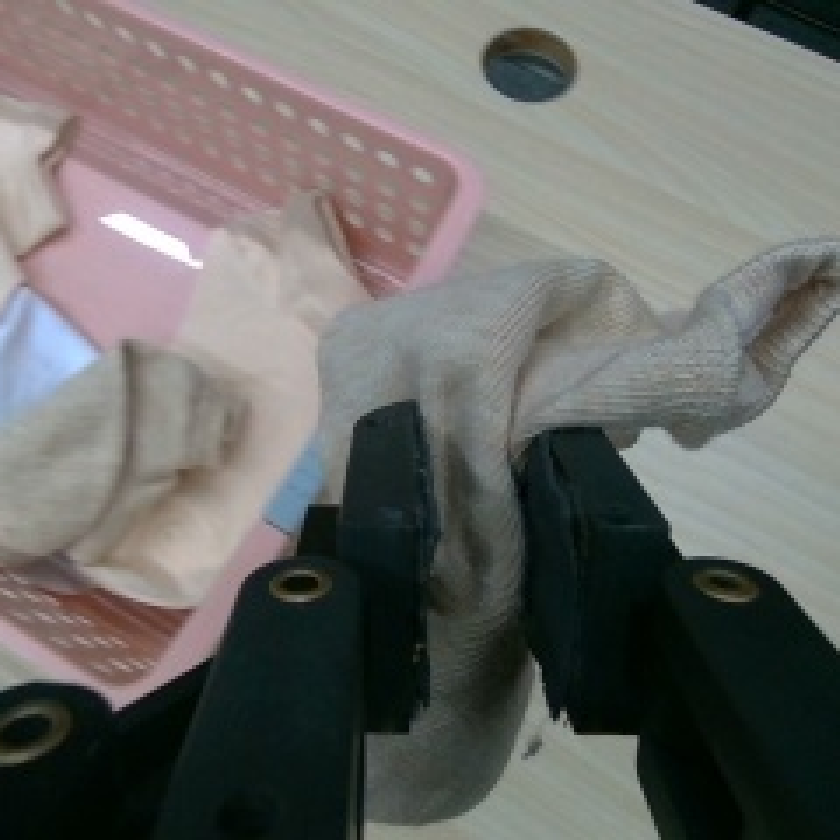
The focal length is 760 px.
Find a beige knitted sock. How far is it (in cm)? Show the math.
Pixel: (278, 285)
Endpoints: (162, 604), (319, 192)
Apparent size = sqrt((319 - 162)**2 + (604 - 192)**2) = 441 px
True size ~ 17.5 cm
Distance = focal length * true size / apparent size = 760 * 17.5 / 441 = 30.2 cm
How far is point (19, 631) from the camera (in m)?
0.210
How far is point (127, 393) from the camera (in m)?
0.265
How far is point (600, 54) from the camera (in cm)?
38.9
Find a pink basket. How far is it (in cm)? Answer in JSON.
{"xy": [208, 134], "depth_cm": 32.8}
